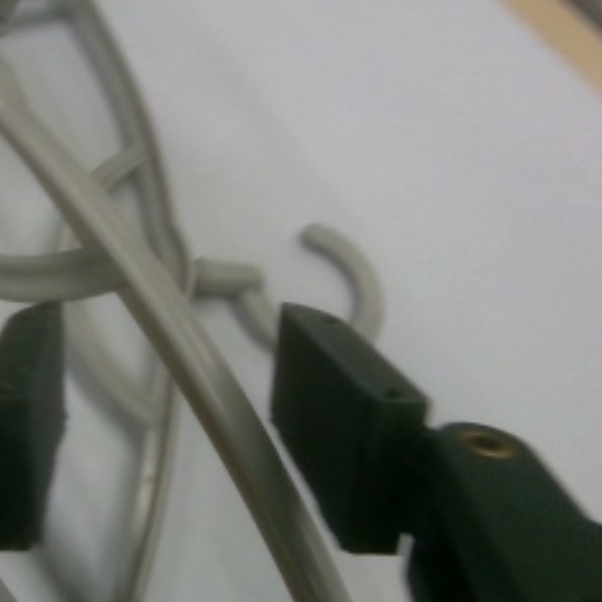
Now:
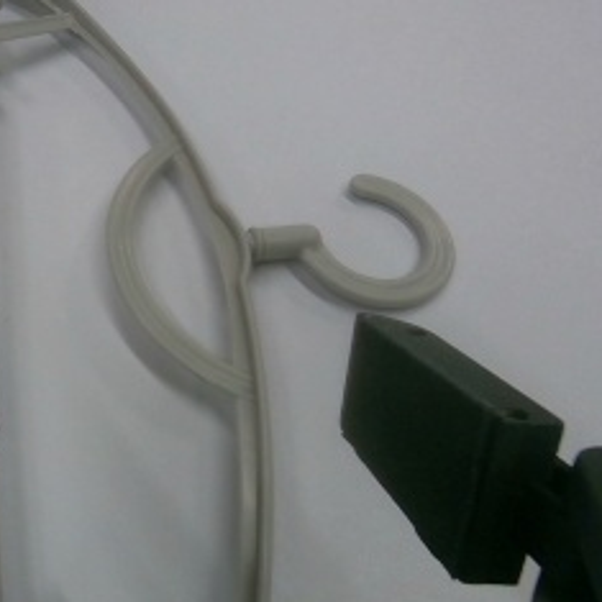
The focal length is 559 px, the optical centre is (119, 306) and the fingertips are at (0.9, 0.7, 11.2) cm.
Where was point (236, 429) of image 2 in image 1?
[142, 458]
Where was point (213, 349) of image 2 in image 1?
[138, 374]
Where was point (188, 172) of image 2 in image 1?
[152, 186]
